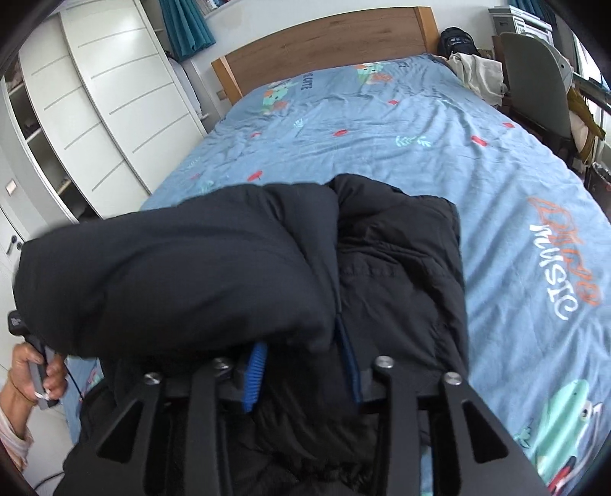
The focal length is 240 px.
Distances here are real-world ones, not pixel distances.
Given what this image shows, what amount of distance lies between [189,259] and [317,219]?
0.094 metres

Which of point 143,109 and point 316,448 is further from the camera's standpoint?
point 143,109

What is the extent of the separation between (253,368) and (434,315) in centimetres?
12.8

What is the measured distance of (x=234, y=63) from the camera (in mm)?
1218

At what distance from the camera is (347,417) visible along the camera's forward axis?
11.9cm

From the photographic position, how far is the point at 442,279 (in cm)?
15.6

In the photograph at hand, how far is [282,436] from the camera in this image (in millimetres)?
127

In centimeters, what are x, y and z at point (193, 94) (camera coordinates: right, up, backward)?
(-88.8, 132.8, -142.9)

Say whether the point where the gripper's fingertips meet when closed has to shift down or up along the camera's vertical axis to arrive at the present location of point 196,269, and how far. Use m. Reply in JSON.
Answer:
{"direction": "up", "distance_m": 0.032}

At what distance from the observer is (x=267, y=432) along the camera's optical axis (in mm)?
130

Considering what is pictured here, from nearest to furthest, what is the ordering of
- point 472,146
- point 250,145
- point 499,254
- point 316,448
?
point 316,448
point 499,254
point 472,146
point 250,145

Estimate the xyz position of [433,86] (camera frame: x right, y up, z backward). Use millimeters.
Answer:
(582, 758, -711)

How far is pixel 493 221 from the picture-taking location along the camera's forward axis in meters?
0.239

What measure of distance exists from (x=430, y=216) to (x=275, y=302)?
0.177 m

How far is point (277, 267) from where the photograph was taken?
9.6cm

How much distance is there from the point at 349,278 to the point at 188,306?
122mm

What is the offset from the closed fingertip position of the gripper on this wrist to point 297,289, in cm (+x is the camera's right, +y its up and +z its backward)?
(-0.3, 2.4, 3.5)

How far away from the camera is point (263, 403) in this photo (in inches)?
5.60

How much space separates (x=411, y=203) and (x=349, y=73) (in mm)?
1187

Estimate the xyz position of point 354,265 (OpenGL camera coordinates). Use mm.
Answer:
(40, -6, -176)

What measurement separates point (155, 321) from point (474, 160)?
0.500m

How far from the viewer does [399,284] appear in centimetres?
16.1

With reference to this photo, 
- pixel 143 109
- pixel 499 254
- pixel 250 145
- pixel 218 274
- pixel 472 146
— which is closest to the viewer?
pixel 218 274

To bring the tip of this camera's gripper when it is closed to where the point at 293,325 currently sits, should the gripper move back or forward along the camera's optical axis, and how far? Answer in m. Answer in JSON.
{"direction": "back", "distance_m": 0.038}

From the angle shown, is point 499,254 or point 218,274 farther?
point 499,254

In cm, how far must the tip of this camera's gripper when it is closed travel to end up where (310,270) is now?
3.0
